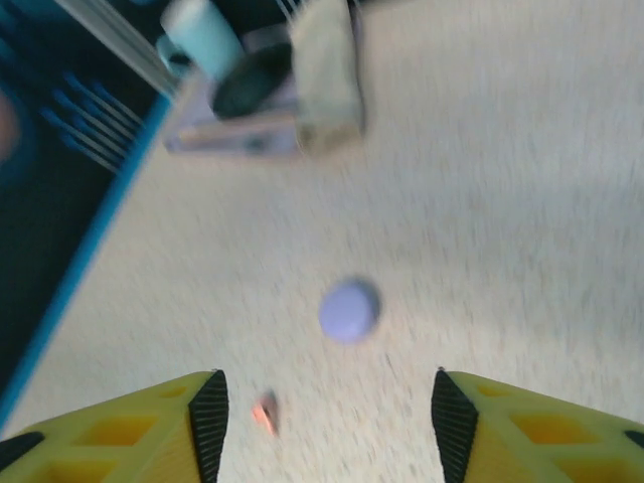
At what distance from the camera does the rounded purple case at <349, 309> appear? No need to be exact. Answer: 314 mm
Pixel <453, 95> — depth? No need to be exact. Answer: 379 mm
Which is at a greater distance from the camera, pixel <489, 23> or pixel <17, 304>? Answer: Pixel <17, 304>
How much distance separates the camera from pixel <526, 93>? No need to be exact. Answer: 337 mm
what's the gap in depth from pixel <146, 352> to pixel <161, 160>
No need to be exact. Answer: 196 mm
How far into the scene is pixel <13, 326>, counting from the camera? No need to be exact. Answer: 599 mm
